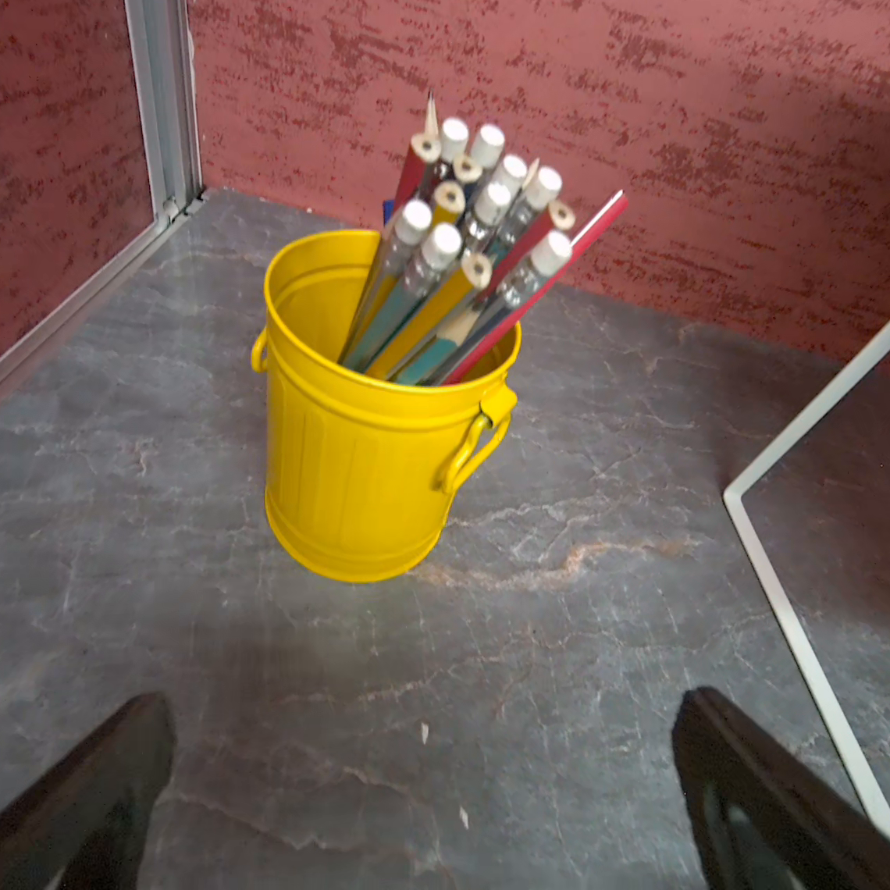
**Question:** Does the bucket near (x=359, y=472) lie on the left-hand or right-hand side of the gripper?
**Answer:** left

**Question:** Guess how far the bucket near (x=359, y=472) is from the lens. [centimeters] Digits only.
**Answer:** 19.0

